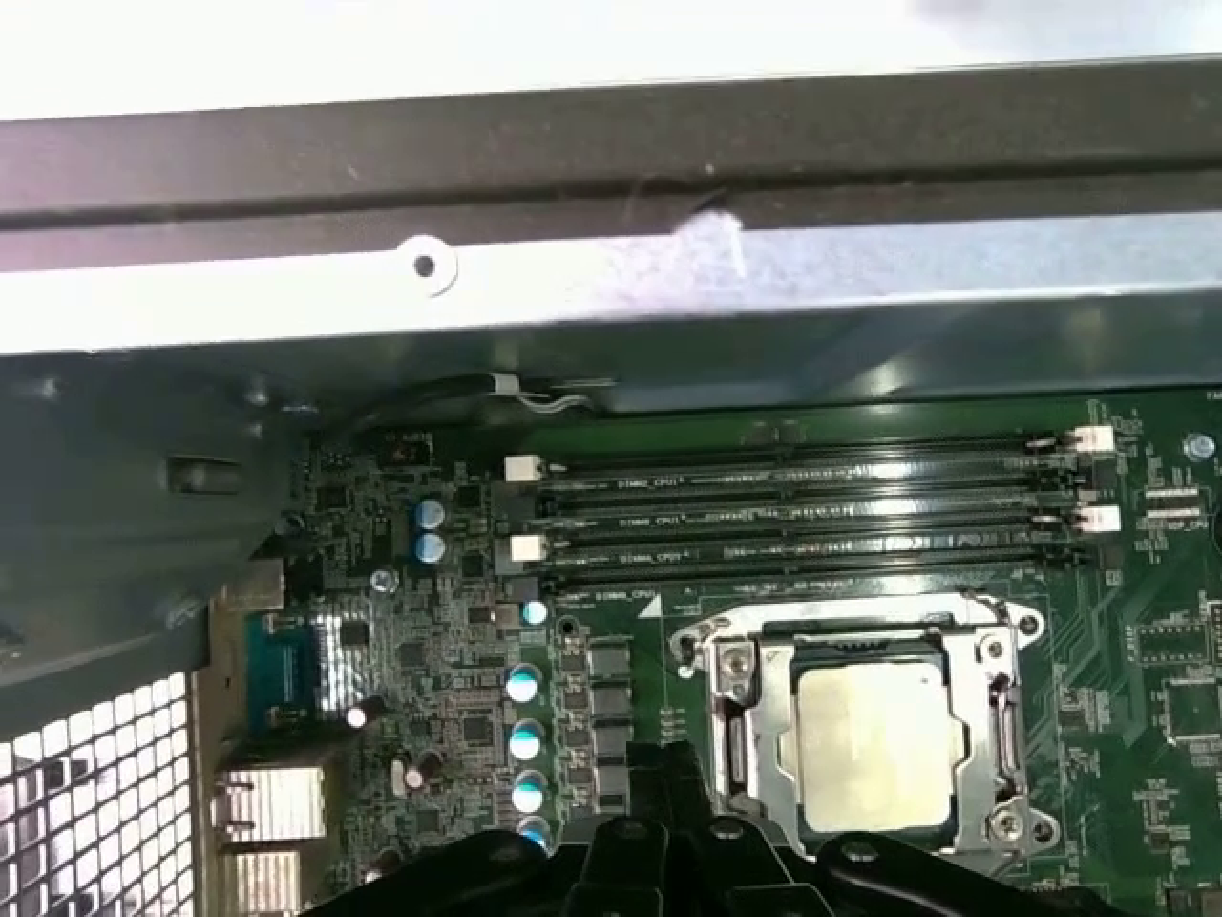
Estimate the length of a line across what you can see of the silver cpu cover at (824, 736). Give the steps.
True size ≈ 8.3 cm
Edge pixels: (710, 744), (1021, 724)
Apparent size = sqrt((1021 - 710)^2 + (744 - 724)^2) = 312 px
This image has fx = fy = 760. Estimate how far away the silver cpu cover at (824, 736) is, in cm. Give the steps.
Depth = focal length * true size / apparent size = 760 * 8.3 / 312 = 20.2 cm
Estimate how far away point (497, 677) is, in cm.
20.5
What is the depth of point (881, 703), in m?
0.197
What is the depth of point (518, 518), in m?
0.189
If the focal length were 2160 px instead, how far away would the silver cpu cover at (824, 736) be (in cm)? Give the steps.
Depth = focal length * true size / apparent size = 2160 * 8.3 / 312 = 57.5 cm
